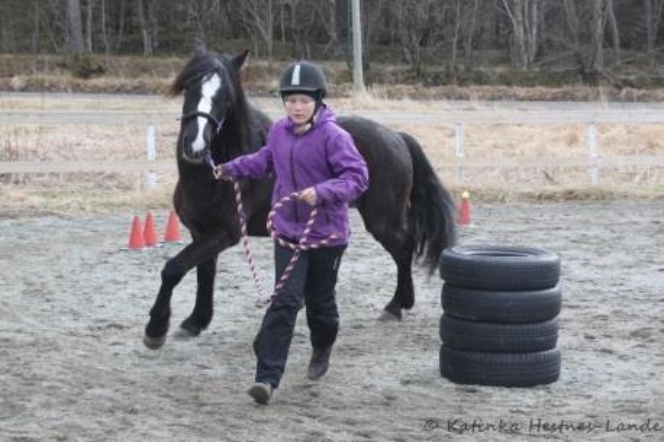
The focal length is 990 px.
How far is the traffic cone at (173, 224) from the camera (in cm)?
1101.6
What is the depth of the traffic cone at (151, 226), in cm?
1073.4
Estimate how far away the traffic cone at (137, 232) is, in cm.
1057.0
